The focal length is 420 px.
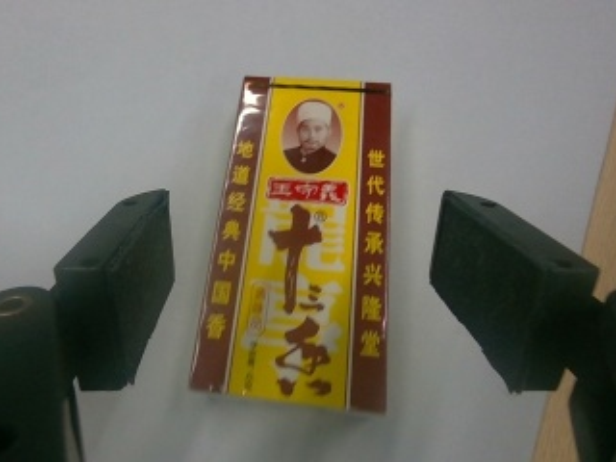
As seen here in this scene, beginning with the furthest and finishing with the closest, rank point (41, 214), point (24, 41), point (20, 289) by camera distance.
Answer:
point (24, 41) > point (41, 214) > point (20, 289)

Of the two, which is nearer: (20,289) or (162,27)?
(20,289)

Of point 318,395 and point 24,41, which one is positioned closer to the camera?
point 318,395

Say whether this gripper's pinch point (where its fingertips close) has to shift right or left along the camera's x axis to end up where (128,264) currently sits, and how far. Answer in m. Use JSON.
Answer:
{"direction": "left", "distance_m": 0.035}

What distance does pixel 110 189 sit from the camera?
0.173m

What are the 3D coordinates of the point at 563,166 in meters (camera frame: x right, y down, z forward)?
(0.105, -0.027, 0.180)

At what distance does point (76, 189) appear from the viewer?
0.566ft

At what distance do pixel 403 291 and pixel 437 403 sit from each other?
39mm

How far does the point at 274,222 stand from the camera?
0.144 metres

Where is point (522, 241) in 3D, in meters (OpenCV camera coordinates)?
(0.040, 0.002, 0.082)

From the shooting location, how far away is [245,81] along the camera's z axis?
165mm

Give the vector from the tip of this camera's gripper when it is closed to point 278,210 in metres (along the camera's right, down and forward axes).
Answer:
(-0.012, -0.013, 0.032)

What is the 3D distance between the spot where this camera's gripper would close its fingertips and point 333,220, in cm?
3.4

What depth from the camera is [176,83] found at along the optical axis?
0.195 m

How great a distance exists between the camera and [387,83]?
0.166 m

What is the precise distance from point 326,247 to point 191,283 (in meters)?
0.056

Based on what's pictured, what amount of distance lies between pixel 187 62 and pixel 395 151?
110 mm

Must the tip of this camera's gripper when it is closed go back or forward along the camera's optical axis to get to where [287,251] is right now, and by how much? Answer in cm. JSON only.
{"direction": "forward", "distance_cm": 2.7}

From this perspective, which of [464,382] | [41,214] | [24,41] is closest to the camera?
[464,382]

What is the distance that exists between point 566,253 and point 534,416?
9.0 centimetres

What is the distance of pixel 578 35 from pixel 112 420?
10.36 inches

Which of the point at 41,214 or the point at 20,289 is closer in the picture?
the point at 20,289

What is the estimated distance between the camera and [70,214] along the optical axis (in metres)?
0.168

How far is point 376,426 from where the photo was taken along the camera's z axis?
0.141 m

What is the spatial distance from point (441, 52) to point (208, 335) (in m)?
0.169

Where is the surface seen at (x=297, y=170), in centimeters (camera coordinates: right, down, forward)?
(-0.4, -2.2, 15.1)

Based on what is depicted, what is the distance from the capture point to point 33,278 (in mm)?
157
